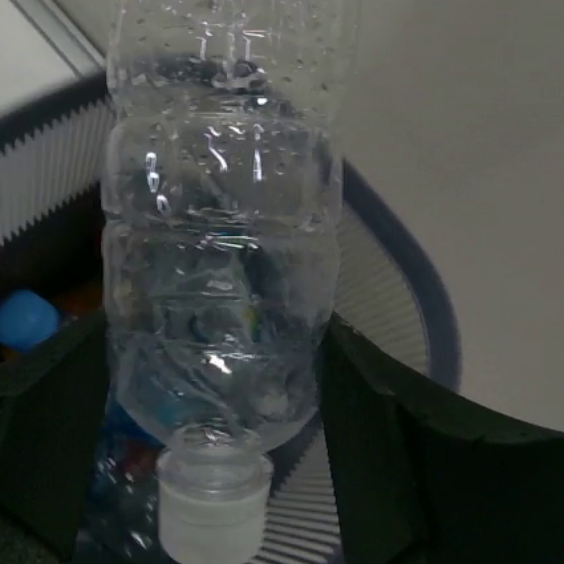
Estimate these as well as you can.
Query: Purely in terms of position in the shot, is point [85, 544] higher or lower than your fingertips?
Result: Point [85, 544] is lower in the shot.
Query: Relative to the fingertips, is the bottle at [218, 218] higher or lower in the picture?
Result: The bottle at [218, 218] is higher in the picture.
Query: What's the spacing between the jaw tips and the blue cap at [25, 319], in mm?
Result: Estimated at 179 mm.
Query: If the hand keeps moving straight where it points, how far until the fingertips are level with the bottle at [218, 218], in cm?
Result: Close to 1.0 cm.
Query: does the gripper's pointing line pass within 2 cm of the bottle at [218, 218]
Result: Nope.
